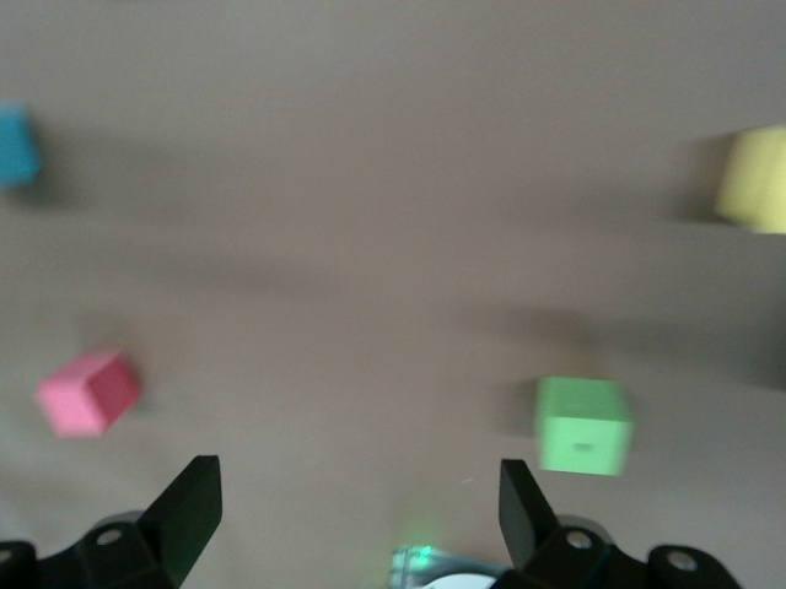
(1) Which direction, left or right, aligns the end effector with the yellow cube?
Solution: Right
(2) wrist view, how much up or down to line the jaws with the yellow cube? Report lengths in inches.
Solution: 4.3 inches up
